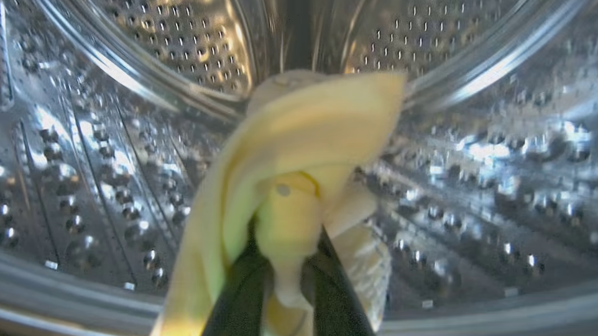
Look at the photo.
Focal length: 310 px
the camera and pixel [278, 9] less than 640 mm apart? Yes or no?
yes
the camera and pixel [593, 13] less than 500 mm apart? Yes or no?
yes
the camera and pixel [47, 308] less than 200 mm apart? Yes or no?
yes
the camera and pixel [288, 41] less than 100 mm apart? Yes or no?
no
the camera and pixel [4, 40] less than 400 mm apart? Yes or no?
yes
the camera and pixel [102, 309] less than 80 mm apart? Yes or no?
no
